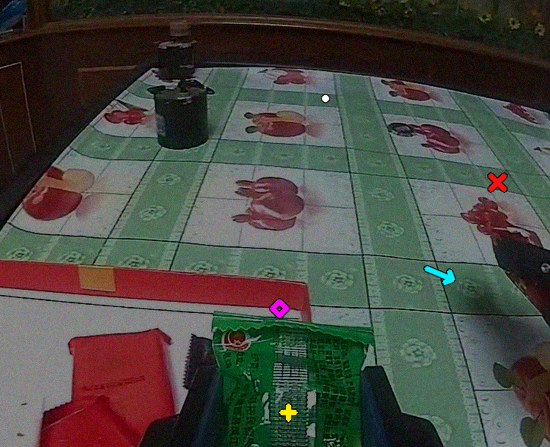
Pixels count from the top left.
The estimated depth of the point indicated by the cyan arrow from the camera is 13 in.
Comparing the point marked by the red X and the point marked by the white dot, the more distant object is the point marked by the white dot.
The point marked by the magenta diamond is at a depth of 11 in.
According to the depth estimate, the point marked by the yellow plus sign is 4 in from the camera.
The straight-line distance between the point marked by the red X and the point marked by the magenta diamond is 13 in.
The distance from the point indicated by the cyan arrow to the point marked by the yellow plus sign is 10 in.
